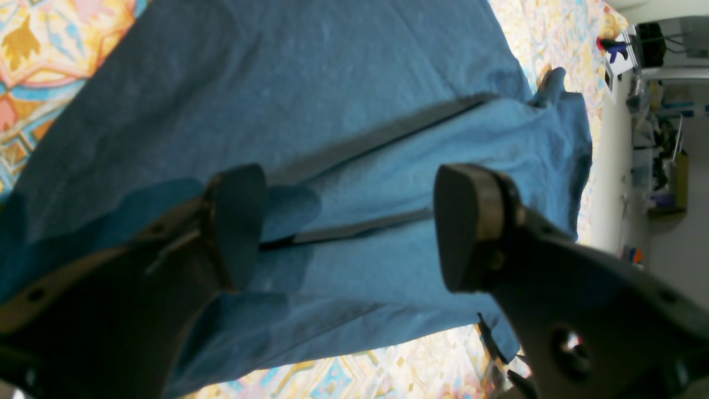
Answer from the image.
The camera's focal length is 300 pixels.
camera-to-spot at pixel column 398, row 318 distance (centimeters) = 25.2
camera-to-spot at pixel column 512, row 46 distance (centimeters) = 39.6
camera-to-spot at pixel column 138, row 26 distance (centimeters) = 13.4
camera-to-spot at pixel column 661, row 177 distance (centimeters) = 125.0
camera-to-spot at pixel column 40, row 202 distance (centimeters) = 11.5
